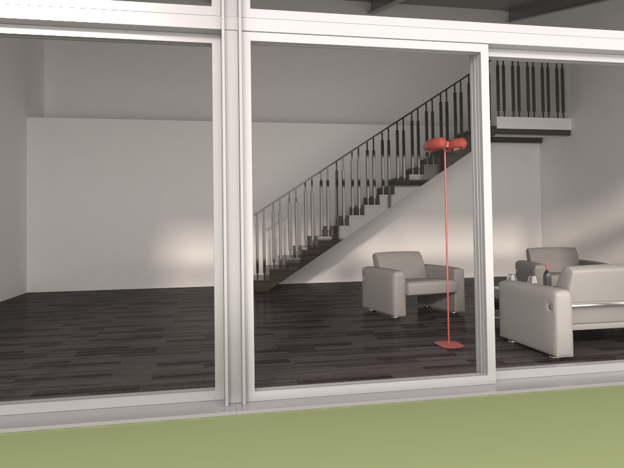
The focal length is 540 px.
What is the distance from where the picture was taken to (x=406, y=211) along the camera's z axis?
10481 mm

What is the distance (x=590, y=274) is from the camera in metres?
4.15

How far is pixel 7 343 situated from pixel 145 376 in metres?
2.01

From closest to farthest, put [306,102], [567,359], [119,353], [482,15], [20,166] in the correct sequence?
[567,359]
[119,353]
[20,166]
[306,102]
[482,15]

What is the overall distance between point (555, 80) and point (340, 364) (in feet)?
27.0

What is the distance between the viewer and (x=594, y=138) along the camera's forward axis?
945 cm

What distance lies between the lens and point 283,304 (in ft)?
24.1

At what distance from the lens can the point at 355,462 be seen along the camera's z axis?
2.38 metres

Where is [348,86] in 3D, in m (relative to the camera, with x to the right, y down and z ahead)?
(0.78, -2.66, 11.38)

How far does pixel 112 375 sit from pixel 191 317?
97.3 inches

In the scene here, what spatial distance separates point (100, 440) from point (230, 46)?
226cm

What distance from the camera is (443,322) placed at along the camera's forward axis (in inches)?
229

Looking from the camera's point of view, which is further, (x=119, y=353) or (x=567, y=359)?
(x=119, y=353)

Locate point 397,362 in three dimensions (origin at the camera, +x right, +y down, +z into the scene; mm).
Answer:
(652, 1140, 4111)

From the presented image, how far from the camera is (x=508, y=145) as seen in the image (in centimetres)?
1092

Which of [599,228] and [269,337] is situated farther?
[599,228]

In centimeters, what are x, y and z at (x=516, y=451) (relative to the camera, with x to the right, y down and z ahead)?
(94, 109, 247)

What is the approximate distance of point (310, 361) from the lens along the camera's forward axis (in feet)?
13.7

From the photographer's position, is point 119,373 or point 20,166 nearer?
point 119,373

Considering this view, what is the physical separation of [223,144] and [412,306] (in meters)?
4.51

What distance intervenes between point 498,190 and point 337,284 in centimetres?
390

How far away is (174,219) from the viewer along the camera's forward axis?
9668 millimetres

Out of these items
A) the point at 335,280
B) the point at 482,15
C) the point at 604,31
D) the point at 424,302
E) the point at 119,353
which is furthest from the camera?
the point at 482,15
